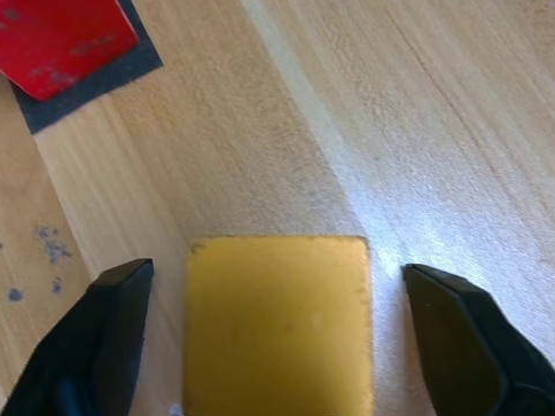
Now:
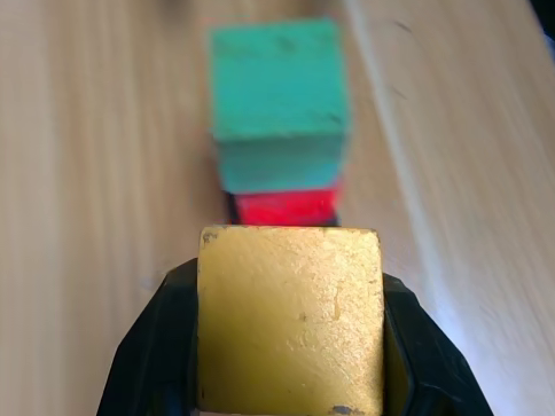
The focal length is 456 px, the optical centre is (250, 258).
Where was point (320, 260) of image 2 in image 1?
moved
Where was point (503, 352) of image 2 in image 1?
[390, 150]
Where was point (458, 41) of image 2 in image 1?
out of view
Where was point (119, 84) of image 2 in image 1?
out of view
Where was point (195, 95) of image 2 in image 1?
out of view
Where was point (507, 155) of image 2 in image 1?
out of view
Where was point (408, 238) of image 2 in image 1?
[240, 47]
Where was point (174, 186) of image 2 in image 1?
out of view
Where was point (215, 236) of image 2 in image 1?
moved
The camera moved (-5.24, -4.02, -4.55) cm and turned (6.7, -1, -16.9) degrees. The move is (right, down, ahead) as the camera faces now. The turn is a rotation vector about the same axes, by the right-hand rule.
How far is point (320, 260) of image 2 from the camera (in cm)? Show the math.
Match in image 1: it moved, so can't triangulate
Depth ≈ 10.0 cm
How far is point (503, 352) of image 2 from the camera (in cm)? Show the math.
Match in image 1: (390, 150)
Lens distortion: small
Corrected for the turn = (390, 150) rotated by (-6.7, 1, 16.9) degrees = (414, 250)
Disparity in y = 250 - 352 = -102 px
Pixels from centre = 250 - 258 = -8 px
Depth = (focal length · move down - pixels from centre · move ahead) / disparity = (456 · (-4.02) - (-8) · (-4.55)) / (-102) = (-1833.12 - 36.4) / (-102) = -1869.52 / (-102) = 18.3 cm
